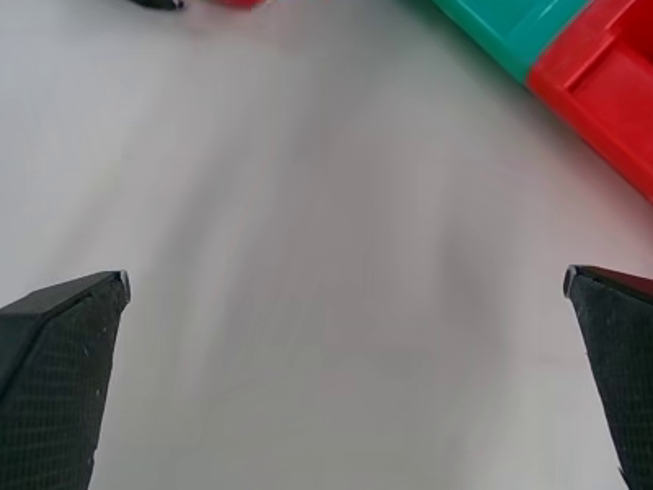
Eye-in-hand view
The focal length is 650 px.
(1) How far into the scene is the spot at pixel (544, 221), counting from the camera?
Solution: approx. 21.4 cm
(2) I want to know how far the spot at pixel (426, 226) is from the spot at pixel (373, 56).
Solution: approx. 8.1 cm
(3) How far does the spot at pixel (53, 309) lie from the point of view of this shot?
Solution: approx. 7.7 cm
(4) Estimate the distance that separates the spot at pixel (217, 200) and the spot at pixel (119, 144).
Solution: approx. 4.1 cm
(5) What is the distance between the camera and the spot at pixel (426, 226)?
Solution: approx. 20.8 cm
